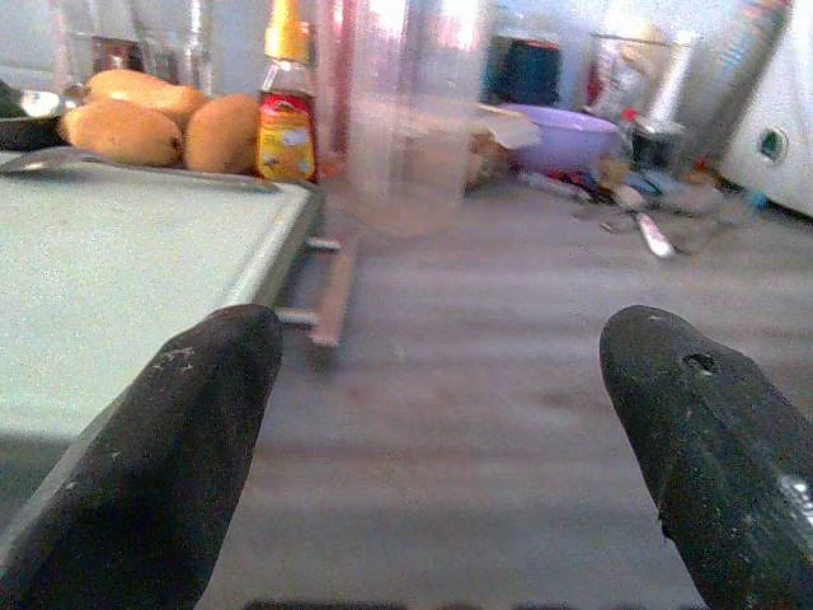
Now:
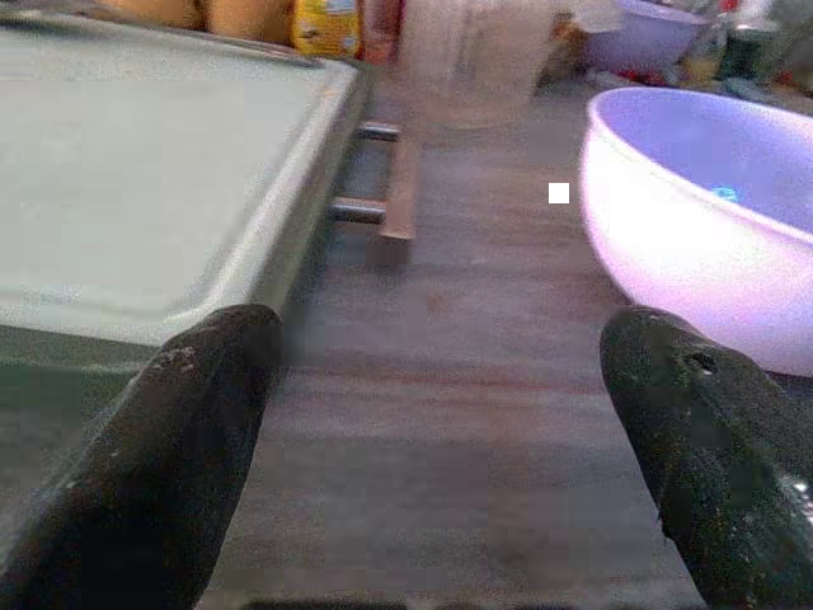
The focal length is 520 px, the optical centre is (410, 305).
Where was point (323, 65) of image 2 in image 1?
[280, 190]
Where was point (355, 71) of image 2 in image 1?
[306, 193]
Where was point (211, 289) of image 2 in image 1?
hidden
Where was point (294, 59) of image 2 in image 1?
[255, 186]
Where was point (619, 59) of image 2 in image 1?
[544, 163]
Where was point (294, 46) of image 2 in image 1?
[257, 173]
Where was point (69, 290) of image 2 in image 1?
[55, 401]
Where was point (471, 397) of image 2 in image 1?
[379, 468]
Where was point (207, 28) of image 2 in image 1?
[183, 163]
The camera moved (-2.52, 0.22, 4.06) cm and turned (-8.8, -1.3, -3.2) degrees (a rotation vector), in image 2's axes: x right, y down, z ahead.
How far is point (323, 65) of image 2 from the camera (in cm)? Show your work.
Match in image 1: (280, 190)
Lens distortion: small
Corrected for the turn = (280, 190) rotated by (8.8, 1.3, 3.2) degrees = (296, 96)
Disparity in y = 96 − 65 = 31 px
Pixels from centre = 96 − 305 = -209 px
Depth = (focal length × move down − pixels from centre × move ahead) ÷ disparity = (520 × 0.22 − (-209) × 4.06) ÷ 31 = (114.4 − (-848.54)) ÷ 31 = 962.94 ÷ 31 = 31.1 cm
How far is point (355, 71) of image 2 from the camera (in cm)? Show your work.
Match in image 1: (306, 193)
Lens distortion: small
Corrected for the turn = (306, 193) rotated by (8.8, 1.3, 3.2) degrees = (323, 101)
Disparity in x = 323 − 355 = -32 px
Pixels from centre = 323 − 410 = -87 px
Depth = (focal length × move right − pixels from centre × move ahead) ÷ disparity = (520 × (-2.52) − (-87) × 4.06) ÷ (-32) = (-1310.4 − (-353.22)) ÷ (-32) = -957.18 ÷ (-32) = 29.9 cm
